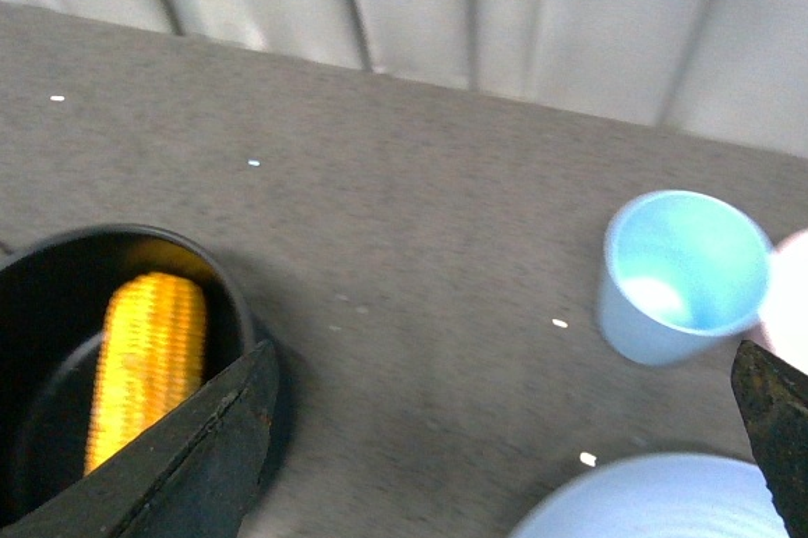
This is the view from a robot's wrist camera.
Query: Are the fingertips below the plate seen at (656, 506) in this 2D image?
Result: No.
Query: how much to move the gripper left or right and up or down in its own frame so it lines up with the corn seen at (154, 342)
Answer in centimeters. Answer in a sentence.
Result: The in-plane displacement from the gripper axis to the corn seen at (154, 342) amounts to 16 cm to the left and 13 cm down.
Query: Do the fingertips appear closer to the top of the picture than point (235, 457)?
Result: Yes.
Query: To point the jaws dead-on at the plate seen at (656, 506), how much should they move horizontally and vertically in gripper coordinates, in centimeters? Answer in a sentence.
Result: To line the gripper up with the plate seen at (656, 506) in its own frame, it should move 9 cm to the right and 17 cm down.
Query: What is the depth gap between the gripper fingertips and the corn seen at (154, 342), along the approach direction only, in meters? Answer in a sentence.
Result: In the pointing direction, the distance still to close between the jaws and the corn seen at (154, 342) is 0.15 m.
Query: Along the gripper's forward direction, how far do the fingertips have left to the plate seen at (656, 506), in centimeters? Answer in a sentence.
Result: The forward offset of the plate seen at (656, 506) from the gripper's fingertips along the approach axis is 9 cm.
